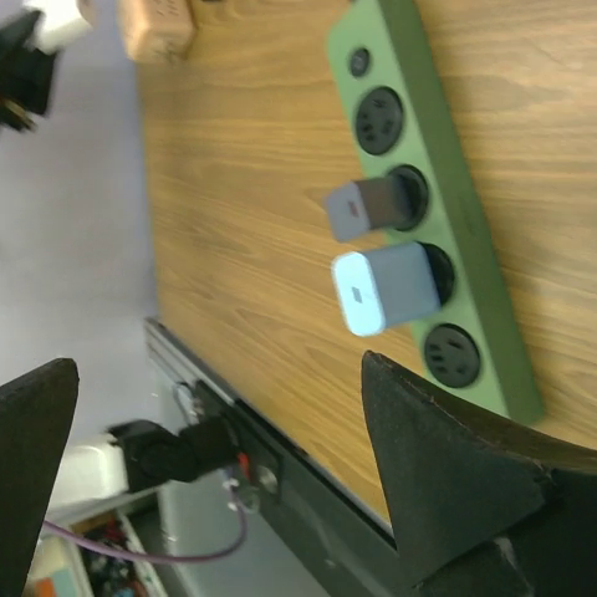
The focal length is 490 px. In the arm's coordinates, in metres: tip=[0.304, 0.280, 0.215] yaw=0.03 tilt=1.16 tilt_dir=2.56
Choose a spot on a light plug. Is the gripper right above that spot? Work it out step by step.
Light plug: at (388, 289)
Spot straight below the gripper: (567, 281)
Error right in the image ≈ -0.048 m
Error up in the image ≈ -0.007 m
Image right, in the arm's axes = (cos(yaw), sin(yaw)) = (cos(0.03), sin(0.03)) = (1.000, 0.030)
Image up, in the arm's axes = (-sin(yaw), cos(yaw)) = (-0.030, 1.000)
Move = error right × image right + error up × image up = -0.048 × (1.000, 0.030) + (-0.007) × (-0.030, 1.000) = (-0.048, -0.008) m
Target = tip + move = (0.304, 0.280) + (-0.048, -0.008) = (0.256, 0.272) m
Length of the move = √((-0.048)² + (-0.008)²) = 0.049 m
Lined up (within 0.02 m)? 0.049 ≥ 0.02, so no
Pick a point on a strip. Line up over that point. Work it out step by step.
Strip: at (457, 236)
Spot straight below the gripper: (567, 281)
Error right in the image ≈ -0.040 m
Error up in the image ≈ 0.018 m
Image right, in the arm's axes = (cos(yaw), sin(yaw)) = (cos(0.03), sin(0.03)) = (1.000, 0.030)
Image up, in the arm's axes = (-sin(yaw), cos(yaw)) = (-0.030, 1.000)
Move = error right × image right + error up × image up = -0.040 × (1.000, 0.030) + 0.018 × (-0.030, 1.000) = (-0.041, 0.017) m
Target = tip + move = (0.304, 0.280) + (-0.041, 0.017) = (0.263, 0.297) m
Length of the move = √((-0.041)² + 0.017²) = 0.044 m
Lined up before the move (within 0.02 m)? 0.044 ≥ 0.02, so no
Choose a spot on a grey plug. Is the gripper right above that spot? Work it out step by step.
Grey plug: at (363, 208)
Spot straight below the gripper: (567, 281)
Error right in the image ≈ -0.065 m
Error up in the image ≈ 0.032 m
Image right, in the arm's axes = (cos(yaw), sin(yaw)) = (cos(0.03), sin(0.03)) = (1.000, 0.030)
Image up, in the arm's axes = (-sin(yaw), cos(yaw)) = (-0.030, 1.000)
Move = error right × image right + error up × image up = -0.065 × (1.000, 0.030) + 0.032 × (-0.030, 1.000) = (-0.066, 0.030) m
Target = tip + move = (0.304, 0.280) + (-0.066, 0.030) = (0.238, 0.310) m
Length of the move = √((-0.066)² + 0.030²) = 0.072 m
Lined up (within 0.02 m)? 0.072 ≥ 0.02, so no
